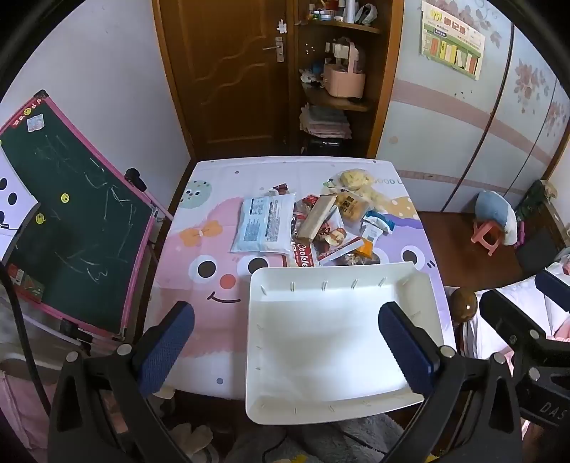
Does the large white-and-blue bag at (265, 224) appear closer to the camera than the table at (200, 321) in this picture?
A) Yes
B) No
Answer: B) No
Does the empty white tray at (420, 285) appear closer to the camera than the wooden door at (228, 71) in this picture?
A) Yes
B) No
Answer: A) Yes
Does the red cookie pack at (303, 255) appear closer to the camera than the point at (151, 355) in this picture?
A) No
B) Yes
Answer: A) No
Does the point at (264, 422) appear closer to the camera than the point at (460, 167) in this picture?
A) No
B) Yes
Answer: B) Yes
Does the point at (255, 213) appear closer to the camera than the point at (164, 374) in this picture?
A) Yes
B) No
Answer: B) No
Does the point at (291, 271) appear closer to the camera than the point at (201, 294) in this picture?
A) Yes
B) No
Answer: A) Yes
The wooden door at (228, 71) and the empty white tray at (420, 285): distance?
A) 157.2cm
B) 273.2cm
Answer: A) 157.2cm
